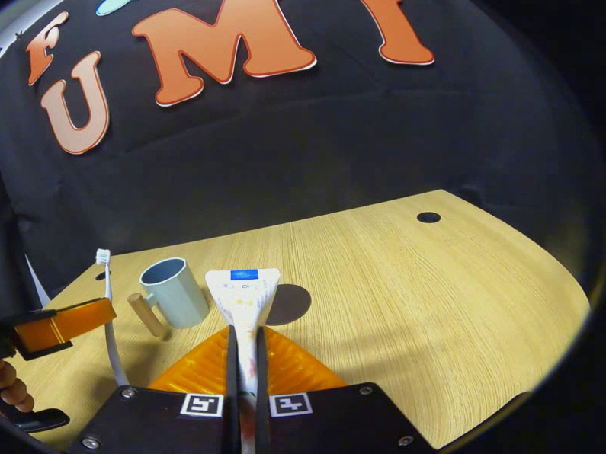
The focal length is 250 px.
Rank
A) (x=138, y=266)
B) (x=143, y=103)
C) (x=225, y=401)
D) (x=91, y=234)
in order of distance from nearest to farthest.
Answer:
(x=225, y=401), (x=143, y=103), (x=138, y=266), (x=91, y=234)

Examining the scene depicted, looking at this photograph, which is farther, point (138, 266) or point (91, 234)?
point (91, 234)

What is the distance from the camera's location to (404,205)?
1.843ft

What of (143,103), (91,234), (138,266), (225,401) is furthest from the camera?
(91,234)

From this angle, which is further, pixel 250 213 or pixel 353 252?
pixel 250 213

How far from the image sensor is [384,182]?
56.6 cm

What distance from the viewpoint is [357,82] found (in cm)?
42.8

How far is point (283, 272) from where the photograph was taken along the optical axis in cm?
40.2

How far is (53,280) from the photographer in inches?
19.46

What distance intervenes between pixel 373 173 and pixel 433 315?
1.296 feet

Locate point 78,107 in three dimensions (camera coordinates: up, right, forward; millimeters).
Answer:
(379, -569, 364)

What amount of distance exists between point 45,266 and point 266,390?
953mm

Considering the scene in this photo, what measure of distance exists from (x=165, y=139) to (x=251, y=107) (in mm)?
216

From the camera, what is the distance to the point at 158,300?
256 millimetres

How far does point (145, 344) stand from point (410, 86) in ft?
2.452

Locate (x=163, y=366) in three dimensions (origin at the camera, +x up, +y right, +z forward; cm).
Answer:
(-20.2, -15.9, 22.1)

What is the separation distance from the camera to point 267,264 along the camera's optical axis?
1.418ft

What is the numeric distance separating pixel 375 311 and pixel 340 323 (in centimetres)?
4.8

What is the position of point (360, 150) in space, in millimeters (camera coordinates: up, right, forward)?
(190, 136, 517)

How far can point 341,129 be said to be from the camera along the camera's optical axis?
1.598 feet

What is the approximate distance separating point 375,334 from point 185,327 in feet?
0.822

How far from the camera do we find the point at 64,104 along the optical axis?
344 mm

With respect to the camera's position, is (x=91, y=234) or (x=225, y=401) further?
(x=91, y=234)
